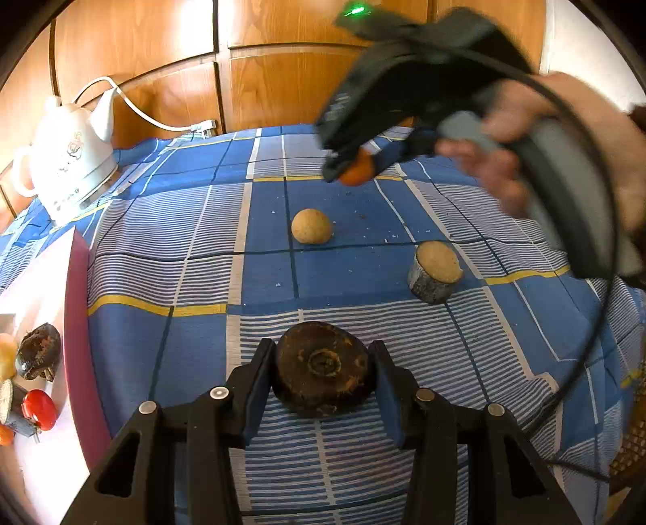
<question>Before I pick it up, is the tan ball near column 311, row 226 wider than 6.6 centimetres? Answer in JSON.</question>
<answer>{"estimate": false}</answer>
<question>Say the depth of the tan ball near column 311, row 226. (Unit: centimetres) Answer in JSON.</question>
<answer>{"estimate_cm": 16.4}</answer>
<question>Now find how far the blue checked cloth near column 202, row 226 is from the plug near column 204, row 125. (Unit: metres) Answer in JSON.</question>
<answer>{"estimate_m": 0.291}</answer>
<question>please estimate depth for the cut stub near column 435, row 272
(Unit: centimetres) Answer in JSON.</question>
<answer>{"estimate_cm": 13.4}</answer>
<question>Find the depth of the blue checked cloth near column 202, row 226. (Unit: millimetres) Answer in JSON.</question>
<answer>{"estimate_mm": 185}</answer>
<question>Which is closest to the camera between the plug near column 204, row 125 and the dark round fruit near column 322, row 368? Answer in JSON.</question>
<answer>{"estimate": "dark round fruit"}</answer>
